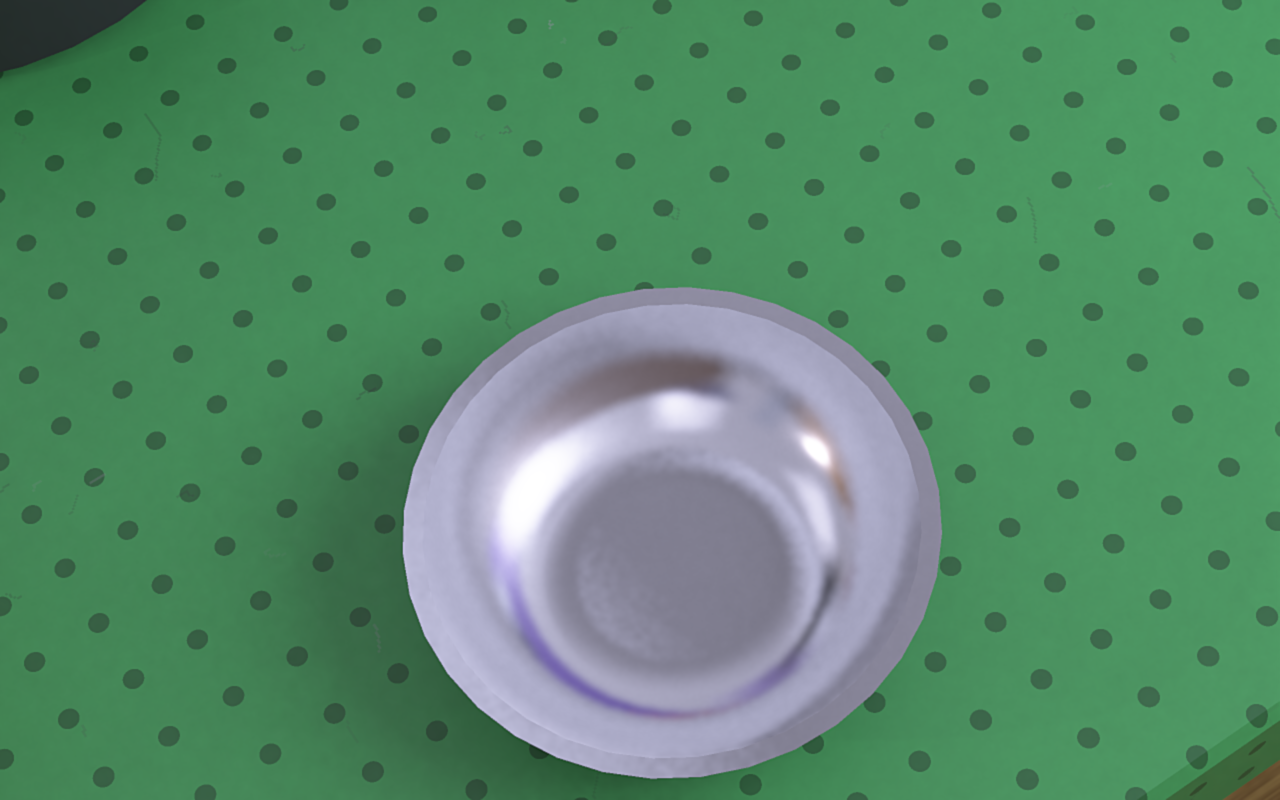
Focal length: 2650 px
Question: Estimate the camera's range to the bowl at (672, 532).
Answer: around 41.2 centimeters

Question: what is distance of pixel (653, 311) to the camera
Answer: around 41.1 centimeters

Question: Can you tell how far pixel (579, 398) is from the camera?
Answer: around 41.6 centimeters

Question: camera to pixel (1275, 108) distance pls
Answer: around 44.6 centimeters

